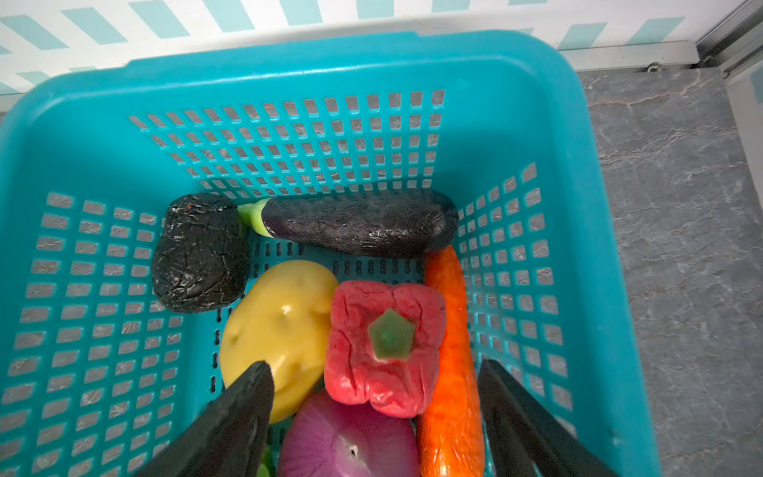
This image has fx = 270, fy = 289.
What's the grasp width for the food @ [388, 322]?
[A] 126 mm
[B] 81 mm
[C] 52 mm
[C] 52 mm
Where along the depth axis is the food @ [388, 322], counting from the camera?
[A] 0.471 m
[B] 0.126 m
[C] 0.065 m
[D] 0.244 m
[B] 0.126 m
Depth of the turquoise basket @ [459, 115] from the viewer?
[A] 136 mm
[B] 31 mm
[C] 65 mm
[A] 136 mm
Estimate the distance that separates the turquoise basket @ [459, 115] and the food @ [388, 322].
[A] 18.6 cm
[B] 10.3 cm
[B] 10.3 cm
